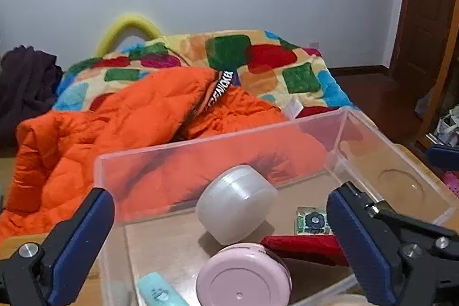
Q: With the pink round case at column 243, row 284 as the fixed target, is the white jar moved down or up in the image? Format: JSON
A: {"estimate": "down"}
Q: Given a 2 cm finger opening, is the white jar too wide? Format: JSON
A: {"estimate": true}
